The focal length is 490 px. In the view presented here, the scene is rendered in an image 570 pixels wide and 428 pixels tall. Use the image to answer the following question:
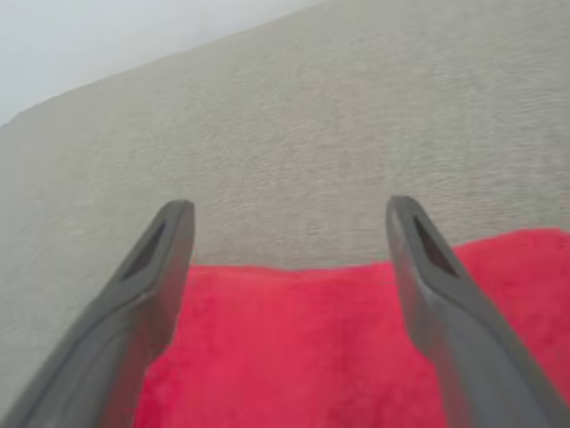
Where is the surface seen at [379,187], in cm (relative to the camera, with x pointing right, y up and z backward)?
(5.0, 1.5, -25.2)

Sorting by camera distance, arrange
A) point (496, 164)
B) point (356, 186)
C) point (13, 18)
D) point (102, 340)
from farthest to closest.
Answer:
point (13, 18)
point (356, 186)
point (496, 164)
point (102, 340)

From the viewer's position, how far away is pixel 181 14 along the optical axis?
62.9cm

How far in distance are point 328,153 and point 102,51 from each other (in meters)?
0.553

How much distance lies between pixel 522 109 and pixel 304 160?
12.4cm

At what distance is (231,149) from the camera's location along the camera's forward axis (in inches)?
13.61

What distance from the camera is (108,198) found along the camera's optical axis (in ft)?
1.301

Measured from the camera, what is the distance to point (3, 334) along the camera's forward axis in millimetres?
354

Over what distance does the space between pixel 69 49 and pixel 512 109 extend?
26.65 inches

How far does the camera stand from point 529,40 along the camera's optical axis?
26.3 centimetres

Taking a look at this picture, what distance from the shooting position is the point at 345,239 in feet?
0.801

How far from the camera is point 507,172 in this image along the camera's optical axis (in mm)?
219

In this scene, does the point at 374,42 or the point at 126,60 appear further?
the point at 126,60

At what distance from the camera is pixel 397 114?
0.279 metres

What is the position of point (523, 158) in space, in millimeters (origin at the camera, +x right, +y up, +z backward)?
(111, 26, -219)

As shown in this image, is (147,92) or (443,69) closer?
(443,69)

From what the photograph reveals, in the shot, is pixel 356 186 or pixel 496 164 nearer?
pixel 496 164

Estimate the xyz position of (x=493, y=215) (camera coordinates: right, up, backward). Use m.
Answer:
(0.093, -0.001, -0.210)

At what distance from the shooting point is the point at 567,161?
207 millimetres

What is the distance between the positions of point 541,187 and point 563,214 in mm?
17

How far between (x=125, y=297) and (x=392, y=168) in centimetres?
19.7

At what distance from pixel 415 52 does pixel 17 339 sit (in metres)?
0.334

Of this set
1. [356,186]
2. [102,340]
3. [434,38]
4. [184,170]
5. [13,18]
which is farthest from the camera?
[13,18]
